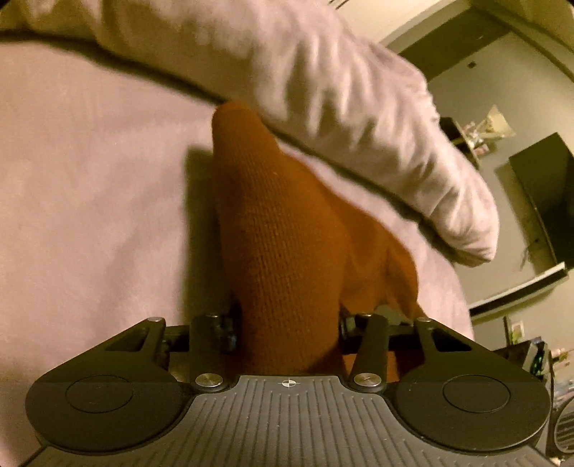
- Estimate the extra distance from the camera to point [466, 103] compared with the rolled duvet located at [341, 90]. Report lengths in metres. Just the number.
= 1.76
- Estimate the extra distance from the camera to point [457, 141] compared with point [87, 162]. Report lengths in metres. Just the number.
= 1.62
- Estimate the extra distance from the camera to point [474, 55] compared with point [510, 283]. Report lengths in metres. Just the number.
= 0.60
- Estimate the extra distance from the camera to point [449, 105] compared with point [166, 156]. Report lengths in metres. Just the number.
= 2.02
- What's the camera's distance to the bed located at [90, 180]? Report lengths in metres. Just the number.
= 0.15
